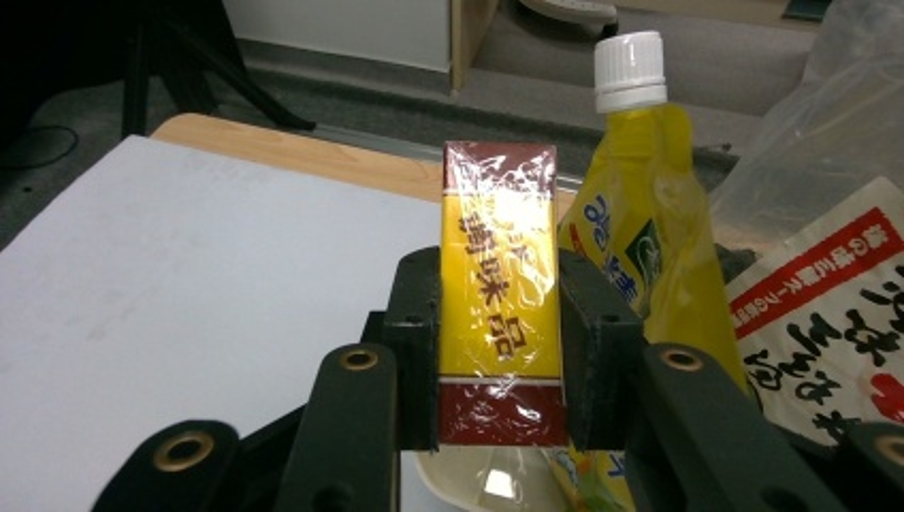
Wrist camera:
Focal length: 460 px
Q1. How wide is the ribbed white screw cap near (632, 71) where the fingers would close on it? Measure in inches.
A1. 0.7in

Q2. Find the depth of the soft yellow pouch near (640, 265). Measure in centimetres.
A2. 14.3cm

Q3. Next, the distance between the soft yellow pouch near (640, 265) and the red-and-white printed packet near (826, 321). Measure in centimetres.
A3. 6.7cm

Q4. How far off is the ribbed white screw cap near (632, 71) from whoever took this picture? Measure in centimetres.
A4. 13.3cm

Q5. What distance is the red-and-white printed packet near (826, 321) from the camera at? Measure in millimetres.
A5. 150mm

